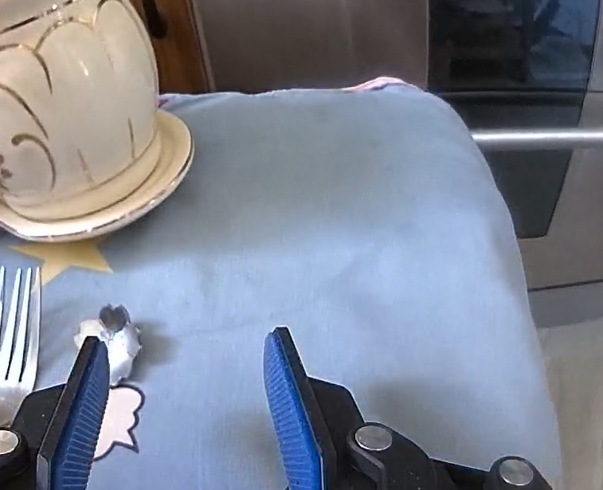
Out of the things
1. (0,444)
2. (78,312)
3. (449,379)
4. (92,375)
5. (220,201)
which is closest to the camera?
(0,444)

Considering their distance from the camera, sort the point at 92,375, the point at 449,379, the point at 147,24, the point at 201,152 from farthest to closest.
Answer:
the point at 147,24 > the point at 201,152 > the point at 449,379 > the point at 92,375

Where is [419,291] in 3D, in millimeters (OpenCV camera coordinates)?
(43, 17, 174)

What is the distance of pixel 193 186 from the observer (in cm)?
22.0

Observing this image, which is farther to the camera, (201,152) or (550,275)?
(550,275)

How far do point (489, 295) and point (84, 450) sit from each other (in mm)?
142

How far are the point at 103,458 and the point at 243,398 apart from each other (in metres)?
0.05

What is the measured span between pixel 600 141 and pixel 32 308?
1.695ft

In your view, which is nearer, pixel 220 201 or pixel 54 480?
pixel 54 480

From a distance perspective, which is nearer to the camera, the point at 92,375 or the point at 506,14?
the point at 92,375

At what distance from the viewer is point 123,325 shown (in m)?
0.16

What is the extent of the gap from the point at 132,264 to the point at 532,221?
1.717 ft

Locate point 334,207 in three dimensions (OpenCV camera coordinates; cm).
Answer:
(1.4, -1.6, 20.7)

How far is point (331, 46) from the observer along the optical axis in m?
0.41

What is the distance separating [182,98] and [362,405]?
8.04 inches

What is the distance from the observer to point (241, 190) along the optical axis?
217mm

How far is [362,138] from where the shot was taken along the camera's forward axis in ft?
0.79

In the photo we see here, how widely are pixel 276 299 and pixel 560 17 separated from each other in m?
0.41

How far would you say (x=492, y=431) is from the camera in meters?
0.13

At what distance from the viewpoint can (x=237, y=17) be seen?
0.38m

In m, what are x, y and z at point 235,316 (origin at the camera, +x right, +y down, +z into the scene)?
(-0.023, 0.025, 0.170)

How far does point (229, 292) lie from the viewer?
178 millimetres

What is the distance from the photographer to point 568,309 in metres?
0.71
